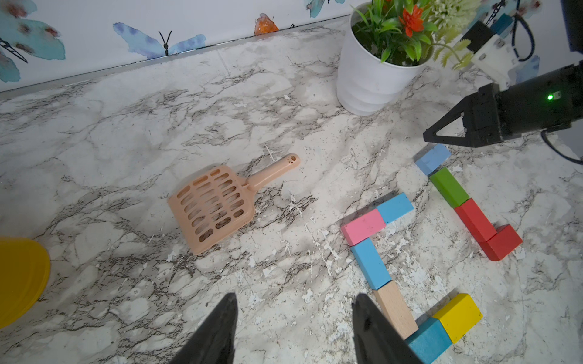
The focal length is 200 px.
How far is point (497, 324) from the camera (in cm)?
29.0
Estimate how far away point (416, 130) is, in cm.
39.2
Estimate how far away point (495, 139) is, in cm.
23.6
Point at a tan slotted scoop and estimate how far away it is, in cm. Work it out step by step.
Pixel: (214, 204)
Edge pixels: (180, 227), (296, 154)
Size in the image = √((296 - 180)² + (227 - 154)²) = 137 px
Actual size ≈ 19.0 cm
Distance = focal length · actual size / size in the image = 200 · 19.0 / 137 = 27.7 cm
